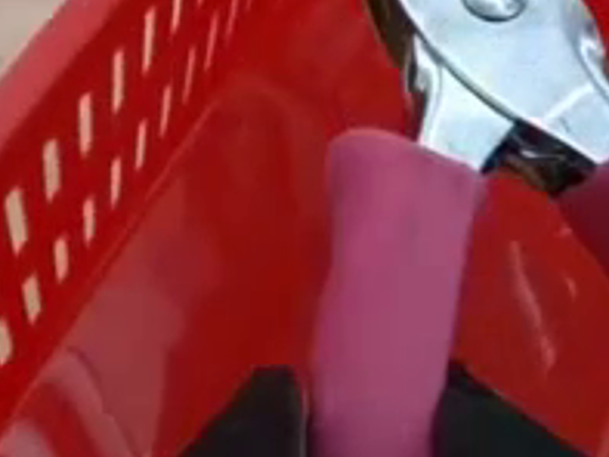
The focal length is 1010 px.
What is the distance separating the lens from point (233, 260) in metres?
0.167

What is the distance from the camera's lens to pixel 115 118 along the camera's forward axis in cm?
13.7

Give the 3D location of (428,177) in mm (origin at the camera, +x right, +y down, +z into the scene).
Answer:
(12, -5, 99)

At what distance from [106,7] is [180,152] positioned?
0.184ft

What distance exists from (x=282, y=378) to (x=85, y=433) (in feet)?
0.195

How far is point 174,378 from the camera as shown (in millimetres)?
157

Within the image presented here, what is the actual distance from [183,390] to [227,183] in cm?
3.8

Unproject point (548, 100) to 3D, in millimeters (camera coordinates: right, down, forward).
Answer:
(24, -13, 102)

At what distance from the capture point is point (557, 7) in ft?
0.347

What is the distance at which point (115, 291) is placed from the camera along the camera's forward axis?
0.527 ft

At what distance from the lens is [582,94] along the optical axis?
10.2 cm

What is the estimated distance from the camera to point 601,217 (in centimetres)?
10.3

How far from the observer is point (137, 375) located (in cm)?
15.6

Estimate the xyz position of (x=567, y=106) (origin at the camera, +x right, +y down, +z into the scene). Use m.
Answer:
(0.026, -0.012, 0.101)

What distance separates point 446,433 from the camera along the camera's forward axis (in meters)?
0.089

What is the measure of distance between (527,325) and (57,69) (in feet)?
0.306
